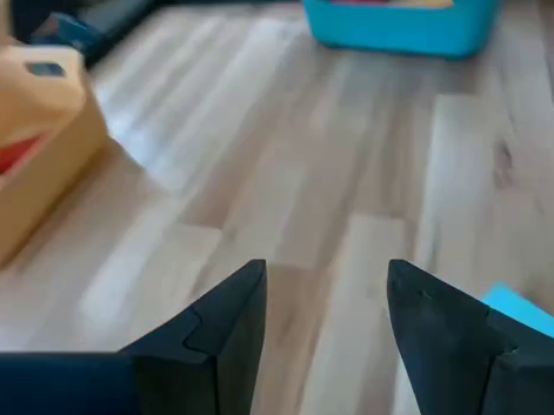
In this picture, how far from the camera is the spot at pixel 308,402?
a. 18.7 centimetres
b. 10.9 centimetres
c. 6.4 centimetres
a
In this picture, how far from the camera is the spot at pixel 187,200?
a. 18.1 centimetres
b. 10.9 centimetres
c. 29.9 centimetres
c
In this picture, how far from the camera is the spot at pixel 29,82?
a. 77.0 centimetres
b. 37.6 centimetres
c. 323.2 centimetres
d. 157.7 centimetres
b
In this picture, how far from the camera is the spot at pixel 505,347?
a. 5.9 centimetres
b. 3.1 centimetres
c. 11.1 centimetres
a
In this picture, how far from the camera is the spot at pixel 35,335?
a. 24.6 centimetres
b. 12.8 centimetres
a
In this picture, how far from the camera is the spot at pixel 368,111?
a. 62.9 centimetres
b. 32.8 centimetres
b
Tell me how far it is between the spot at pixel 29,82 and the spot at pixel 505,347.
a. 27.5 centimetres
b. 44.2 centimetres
b
